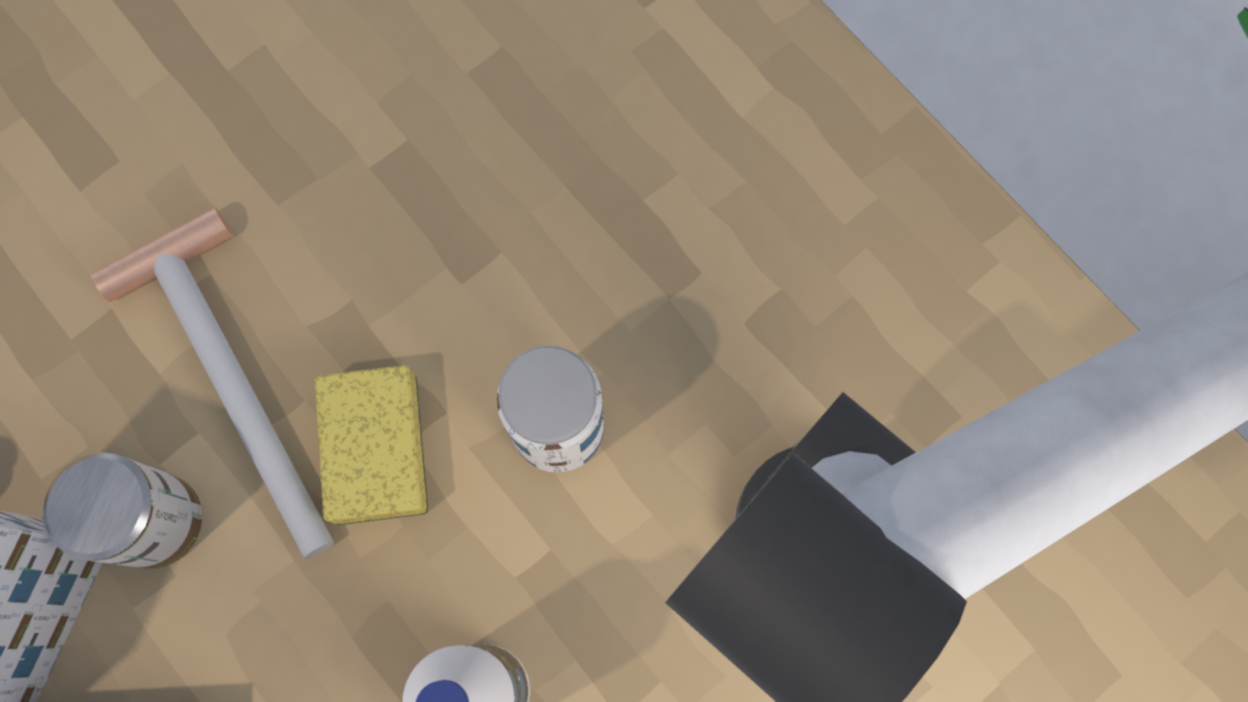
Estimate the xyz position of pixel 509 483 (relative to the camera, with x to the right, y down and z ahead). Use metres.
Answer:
(-0.090, 0.104, 0.916)

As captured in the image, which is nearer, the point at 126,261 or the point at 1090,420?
the point at 1090,420

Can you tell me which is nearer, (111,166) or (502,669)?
(502,669)

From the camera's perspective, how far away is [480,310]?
950 millimetres

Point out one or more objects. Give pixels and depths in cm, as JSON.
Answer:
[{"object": "can", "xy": [121, 512], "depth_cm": 80.1}, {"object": "jar", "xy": [552, 408], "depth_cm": 79.3}]

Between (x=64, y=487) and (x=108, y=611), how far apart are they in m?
0.137

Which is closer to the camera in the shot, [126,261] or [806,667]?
[806,667]

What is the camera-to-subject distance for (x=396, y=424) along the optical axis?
89.0 centimetres

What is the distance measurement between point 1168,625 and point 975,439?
453mm

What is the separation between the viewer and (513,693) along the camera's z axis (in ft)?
2.460

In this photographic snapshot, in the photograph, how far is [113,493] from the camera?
804mm

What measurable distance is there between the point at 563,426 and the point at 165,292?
0.370 m

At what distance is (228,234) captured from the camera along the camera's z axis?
0.949m

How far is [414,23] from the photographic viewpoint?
1012 millimetres

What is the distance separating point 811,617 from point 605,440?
1.510 ft

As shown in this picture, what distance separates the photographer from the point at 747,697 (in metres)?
0.877

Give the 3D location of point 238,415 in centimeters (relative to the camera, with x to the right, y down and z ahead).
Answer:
(-29.9, 5.0, 90.4)

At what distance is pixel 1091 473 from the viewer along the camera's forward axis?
0.550 m
